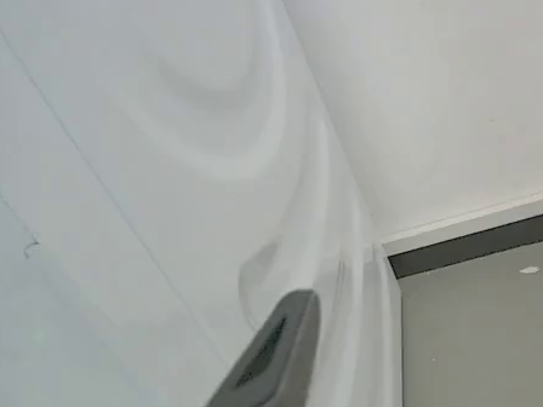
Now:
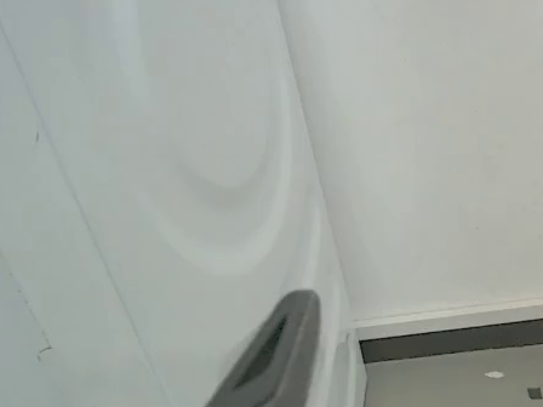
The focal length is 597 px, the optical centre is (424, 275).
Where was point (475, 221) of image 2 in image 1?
[488, 112]
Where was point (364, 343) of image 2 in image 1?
[394, 258]
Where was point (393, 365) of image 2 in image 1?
[426, 276]
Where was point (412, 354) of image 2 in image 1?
[445, 262]
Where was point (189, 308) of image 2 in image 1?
[193, 212]
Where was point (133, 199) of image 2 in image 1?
[108, 94]
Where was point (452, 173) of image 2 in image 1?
[456, 64]
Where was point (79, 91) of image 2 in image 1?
out of view
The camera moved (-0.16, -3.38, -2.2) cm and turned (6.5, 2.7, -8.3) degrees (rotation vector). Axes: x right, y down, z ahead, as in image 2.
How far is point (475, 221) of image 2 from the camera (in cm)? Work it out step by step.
In image 1: (488, 112)
Lens distortion: small
Without the rotation = (488, 112) rotated by (-6.5, -2.7, 8.3) degrees = (476, 192)
Disparity in y = 192 - 221 = -29 px
Pixels from centre = 192 - 275 = -83 px
Depth = (focal length * move down - pixels from centre * move ahead) / disparity = (597 * (-3.38) - (-83) * (-2.2)) / (-29) = (-2017.86 - 182.6) / (-29) = -2200.46 / (-29) = 75.9 cm
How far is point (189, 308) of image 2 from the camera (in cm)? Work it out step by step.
In image 1: (193, 212)
Lens distortion: small
Without the rotation = (193, 212) rotated by (-6.5, -2.7, 8.3) degrees = (169, 244)
Disparity in y = 244 - 308 = -64 px
Pixels from centre = 244 - 275 = -31 px
Depth = (focal length * move down - pixels from centre * move ahead) / disparity = (597 * (-3.38) - (-31) * (-2.2)) / (-64) = (-2017.86 - 68.2) / (-64) = -2086.06 / (-64) = 32.6 cm
